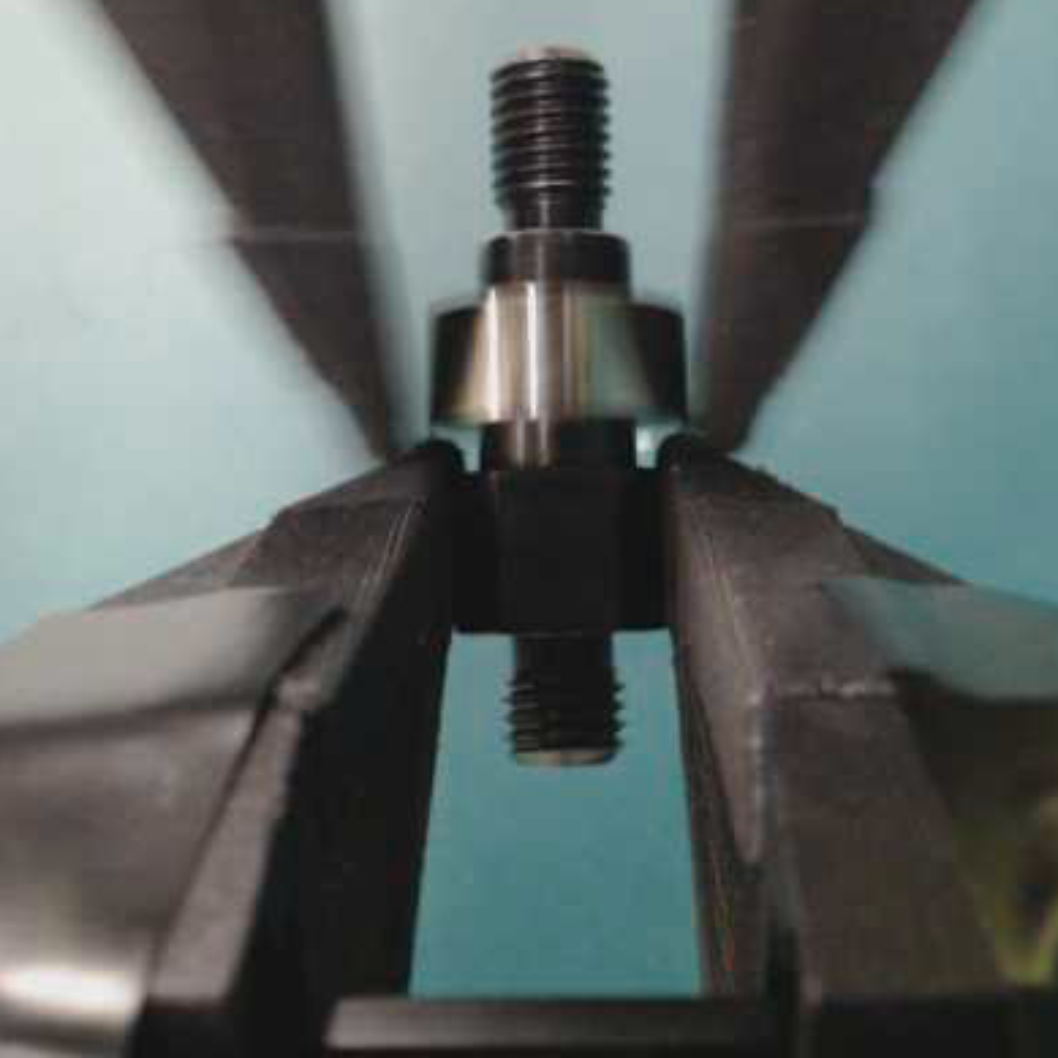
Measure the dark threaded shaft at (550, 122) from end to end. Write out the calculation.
Physical size ≈ 1.6 cm
Edges: (550, 47), (550, 227)
Size in the image = 227 − 47 = 180 px
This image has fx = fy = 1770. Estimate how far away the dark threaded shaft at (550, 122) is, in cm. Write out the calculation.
Depth = focal length × physical size ÷ size in the image = 1770 × 1.6 ÷ 180 = 15.7 cm
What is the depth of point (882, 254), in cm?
23.6
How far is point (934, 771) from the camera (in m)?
0.073
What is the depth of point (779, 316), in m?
0.117
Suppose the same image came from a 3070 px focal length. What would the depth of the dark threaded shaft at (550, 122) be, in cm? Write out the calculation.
Depth = focal length × physical size ÷ size in the image = 3070 × 1.6 ÷ 180 = 27.3 cm
